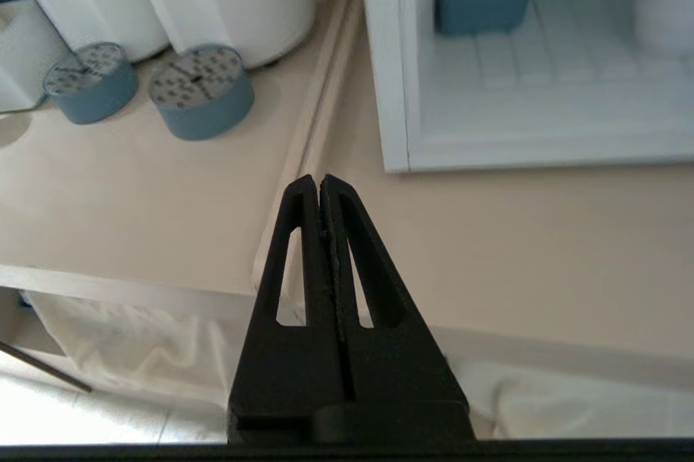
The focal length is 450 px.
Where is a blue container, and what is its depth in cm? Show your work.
Location: (90, 82)
Edge pixels: (57, 104), (128, 62)
Span in pixels = √((128 - 57)² + (104 - 62)²) = 82 px
True span ≈ 11.1 cm
Depth = focal length × true span / span in pixels = 450 × 11.1 / 82 = 60.9 cm
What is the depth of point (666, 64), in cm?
35.7
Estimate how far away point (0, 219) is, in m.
0.544
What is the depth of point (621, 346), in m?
0.301
